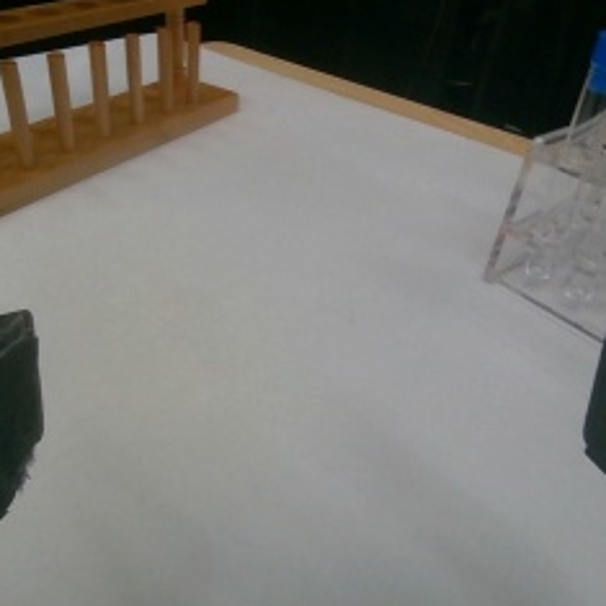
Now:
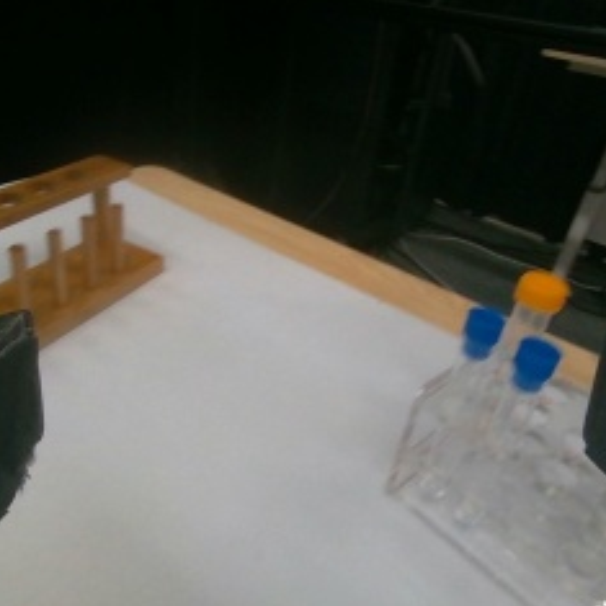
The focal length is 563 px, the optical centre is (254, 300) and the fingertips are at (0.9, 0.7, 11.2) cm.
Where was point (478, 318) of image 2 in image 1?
out of view
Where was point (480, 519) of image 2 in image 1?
[595, 293]
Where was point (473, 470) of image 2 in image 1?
[593, 228]
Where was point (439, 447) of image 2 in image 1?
[553, 211]
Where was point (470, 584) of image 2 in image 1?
[583, 351]
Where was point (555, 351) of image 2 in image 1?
out of view
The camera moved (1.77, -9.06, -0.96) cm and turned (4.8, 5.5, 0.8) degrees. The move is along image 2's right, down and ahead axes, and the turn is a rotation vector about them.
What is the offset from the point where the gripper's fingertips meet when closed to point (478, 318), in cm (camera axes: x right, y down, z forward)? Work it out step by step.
Match in image 1: out of view, so can't triangulate
Depth by eye ≈ 23.7 cm
Right of the camera = (x − centre x) × depth / focal length = (478 − 254) × 23.7 / 563 = 9.4 cm
Down from the camera = (y − centre y) × depth / focal length = (318 − 300) × 23.7 / 563 = 0.8 cm
From the fingertips = (right, down, depth) − fingertips = (9.4, 0.8, 23.7) − (0.9, 0.7, 11.2) = (8.5, 0.1, 12.5) cm
Would closing now pinch that exact spot? no
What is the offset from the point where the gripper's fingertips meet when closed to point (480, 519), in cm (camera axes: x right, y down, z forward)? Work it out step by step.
Match in image 1: (595, 293)
Lens distortion: small
With the camera's turn undone = (595, 293) rotated by (-4.8, -5.5, -0.8) degrees = (526, 335)
Disparity in y = 335 − 519 = -184 px
Pixels from centre = 335 − 300 = 35 px
Depth = (focal length × move down − pixels from centre × move ahead) / disparity = (563 × (-9.06) − 35 × (-0.96)) / (-184) = (-5100.78 − (-33.6)) / (-184) = -5067.18 / (-184) = 27.5 cm
Right of the camera = (x − centre x) × depth / focal length = (480 − 254) × 27.5 / 563 = 11.0 cm
Down from the camera = (y − centre y) × depth / focal length = (519 − 300) × 27.5 / 563 = 10.7 cm
From the fingertips = (right, down, depth) − fingertips = (11.0, 10.7, 27.5) − (0.9, 0.7, 11.2) = (10.1, 10.0, 16.3) cm
Would closing now pinch that exact spot? no
